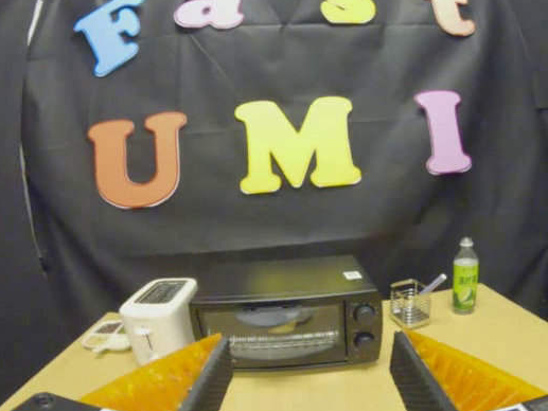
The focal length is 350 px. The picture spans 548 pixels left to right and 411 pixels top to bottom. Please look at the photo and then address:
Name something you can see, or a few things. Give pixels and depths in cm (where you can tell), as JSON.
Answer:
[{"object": "boxy black toaster oven", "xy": [285, 311], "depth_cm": 52.8}, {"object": "white toaster", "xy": [157, 318], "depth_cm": 56.6}, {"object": "smooth wooden table", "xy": [323, 410], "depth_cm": 45.3}, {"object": "wire holder", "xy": [409, 304]}]

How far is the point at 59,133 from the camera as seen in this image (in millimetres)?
946

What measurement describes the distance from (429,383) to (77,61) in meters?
1.311

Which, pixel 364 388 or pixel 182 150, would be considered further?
pixel 182 150

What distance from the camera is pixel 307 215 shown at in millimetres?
962

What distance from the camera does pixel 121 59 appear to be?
97.7 cm

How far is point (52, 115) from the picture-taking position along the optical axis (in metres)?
0.940

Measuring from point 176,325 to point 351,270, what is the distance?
0.355 meters

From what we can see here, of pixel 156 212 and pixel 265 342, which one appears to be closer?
pixel 265 342

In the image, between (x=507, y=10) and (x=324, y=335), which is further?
(x=507, y=10)

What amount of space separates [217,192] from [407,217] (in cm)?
55.0

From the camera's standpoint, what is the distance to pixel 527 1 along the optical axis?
808 millimetres

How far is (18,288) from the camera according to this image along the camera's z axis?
820 millimetres

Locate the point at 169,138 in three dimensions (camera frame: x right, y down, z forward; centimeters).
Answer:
(-31.1, -22.6, 97.3)

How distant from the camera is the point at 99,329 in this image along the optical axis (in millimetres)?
738

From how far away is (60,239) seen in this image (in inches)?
37.93

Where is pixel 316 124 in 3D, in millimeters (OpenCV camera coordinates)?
(120, -273, 987)

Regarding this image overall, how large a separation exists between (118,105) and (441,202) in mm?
1061
